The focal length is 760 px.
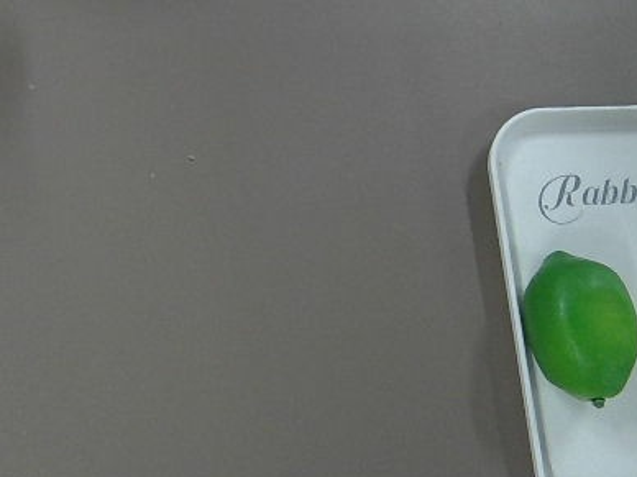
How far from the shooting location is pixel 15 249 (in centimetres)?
36.7

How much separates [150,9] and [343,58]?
0.358 ft

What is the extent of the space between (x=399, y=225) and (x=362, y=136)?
0.171ft

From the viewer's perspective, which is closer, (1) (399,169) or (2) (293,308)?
(2) (293,308)

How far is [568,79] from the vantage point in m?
0.440

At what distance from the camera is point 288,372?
37.6cm

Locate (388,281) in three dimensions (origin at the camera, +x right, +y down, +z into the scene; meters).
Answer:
(0.036, 0.022, 0.395)

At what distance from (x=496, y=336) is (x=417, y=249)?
2.34 inches

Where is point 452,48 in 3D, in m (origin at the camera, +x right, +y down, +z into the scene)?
(0.076, -0.108, 0.432)

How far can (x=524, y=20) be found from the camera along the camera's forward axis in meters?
0.444

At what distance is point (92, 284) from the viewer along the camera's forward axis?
37.0 centimetres

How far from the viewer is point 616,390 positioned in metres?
0.362

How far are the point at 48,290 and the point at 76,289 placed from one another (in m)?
0.013

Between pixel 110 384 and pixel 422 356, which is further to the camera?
pixel 422 356

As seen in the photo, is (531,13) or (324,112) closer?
(324,112)

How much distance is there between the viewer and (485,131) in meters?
0.423

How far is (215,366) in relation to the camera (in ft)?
1.218

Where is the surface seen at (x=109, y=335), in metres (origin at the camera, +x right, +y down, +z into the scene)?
(-0.100, 0.046, 0.366)

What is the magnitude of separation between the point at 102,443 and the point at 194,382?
5.0 centimetres

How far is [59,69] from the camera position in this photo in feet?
1.283

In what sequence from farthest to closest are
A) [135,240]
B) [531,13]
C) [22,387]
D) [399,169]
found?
[531,13] > [399,169] > [135,240] > [22,387]

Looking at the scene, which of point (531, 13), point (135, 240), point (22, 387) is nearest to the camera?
point (22, 387)

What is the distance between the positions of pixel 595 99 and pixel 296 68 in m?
0.173
